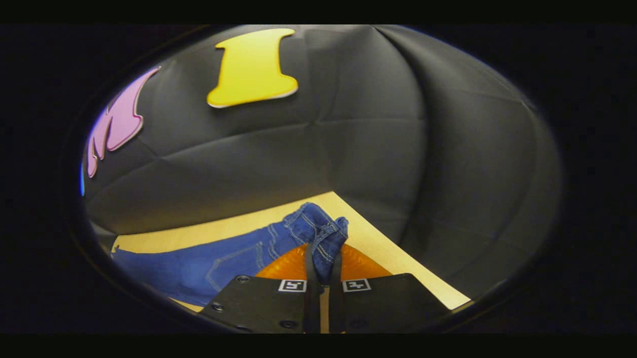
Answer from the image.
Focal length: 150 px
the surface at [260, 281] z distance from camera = 2.5 inches
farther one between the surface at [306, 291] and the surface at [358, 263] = The surface at [358, 263]
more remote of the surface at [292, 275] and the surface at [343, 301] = The surface at [292, 275]
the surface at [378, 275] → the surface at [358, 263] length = 0.9 inches
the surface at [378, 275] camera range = 2.9 inches
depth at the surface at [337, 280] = 2.8 inches
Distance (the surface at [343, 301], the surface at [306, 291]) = 0.8 inches
